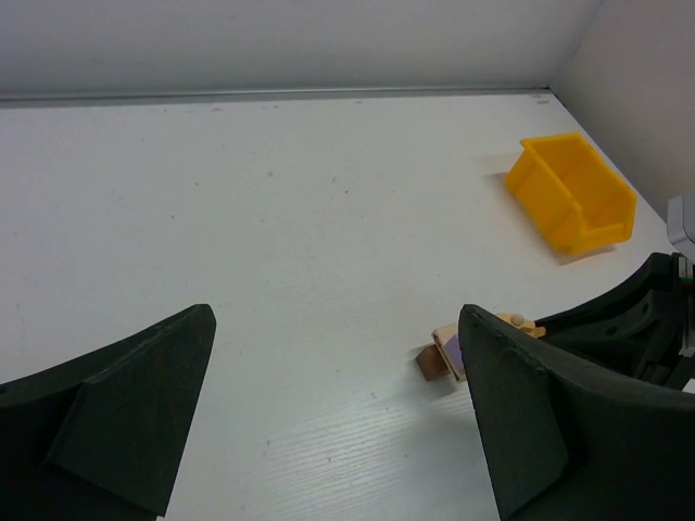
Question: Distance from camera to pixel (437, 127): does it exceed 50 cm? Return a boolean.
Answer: true

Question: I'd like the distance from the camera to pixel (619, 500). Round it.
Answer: 7 cm

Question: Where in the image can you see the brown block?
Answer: (432, 364)

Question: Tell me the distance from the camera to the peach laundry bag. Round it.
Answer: I can't see the peach laundry bag here.

